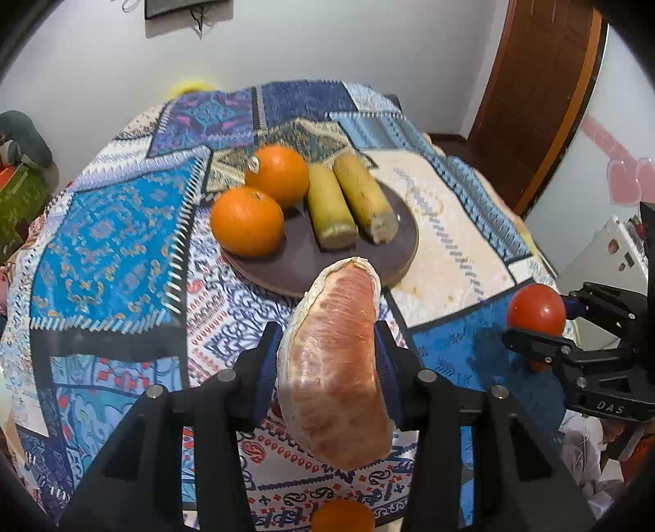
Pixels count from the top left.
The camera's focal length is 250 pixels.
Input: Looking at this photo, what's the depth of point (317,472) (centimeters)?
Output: 12
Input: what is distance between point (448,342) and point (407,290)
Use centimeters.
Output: 6
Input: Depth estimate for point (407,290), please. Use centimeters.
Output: 21
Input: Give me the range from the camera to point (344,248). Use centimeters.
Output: 23
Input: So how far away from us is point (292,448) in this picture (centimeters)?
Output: 13
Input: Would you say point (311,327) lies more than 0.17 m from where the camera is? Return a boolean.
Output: False
